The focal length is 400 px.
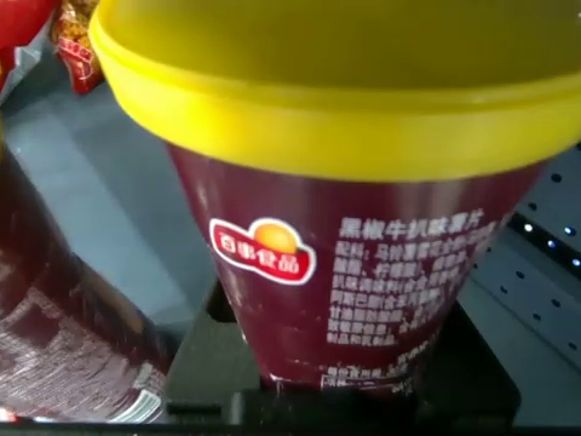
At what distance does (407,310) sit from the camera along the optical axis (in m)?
0.061

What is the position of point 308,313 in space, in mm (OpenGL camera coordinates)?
(3, -15, -62)

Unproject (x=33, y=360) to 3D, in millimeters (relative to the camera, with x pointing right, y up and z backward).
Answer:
(-84, -46, -127)

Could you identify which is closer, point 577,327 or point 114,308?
point 114,308

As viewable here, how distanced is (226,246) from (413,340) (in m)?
0.035

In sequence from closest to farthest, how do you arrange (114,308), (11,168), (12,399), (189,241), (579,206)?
(11,168), (12,399), (114,308), (579,206), (189,241)

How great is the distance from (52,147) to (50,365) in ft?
0.958

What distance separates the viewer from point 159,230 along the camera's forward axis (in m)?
0.311

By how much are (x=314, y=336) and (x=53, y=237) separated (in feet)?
0.328

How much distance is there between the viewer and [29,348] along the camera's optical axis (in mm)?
122

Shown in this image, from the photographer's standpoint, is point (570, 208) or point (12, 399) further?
point (570, 208)

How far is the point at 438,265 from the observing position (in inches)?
2.25

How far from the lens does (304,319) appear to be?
6.3cm

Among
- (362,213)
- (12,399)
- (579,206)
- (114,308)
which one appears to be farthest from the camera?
(579,206)

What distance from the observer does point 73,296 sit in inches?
5.21

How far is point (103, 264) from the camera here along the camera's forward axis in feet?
0.970

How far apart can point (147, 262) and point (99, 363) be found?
0.143 m

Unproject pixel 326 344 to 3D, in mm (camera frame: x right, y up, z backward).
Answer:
(6, -21, -65)

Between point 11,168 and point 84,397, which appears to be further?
point 84,397

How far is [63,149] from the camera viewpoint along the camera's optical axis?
1.186 feet

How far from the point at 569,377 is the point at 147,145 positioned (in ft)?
1.198

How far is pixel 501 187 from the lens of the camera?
5.0 centimetres
